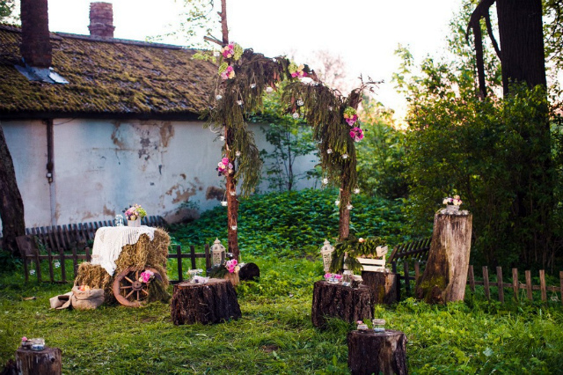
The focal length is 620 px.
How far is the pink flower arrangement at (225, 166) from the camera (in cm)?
996.9
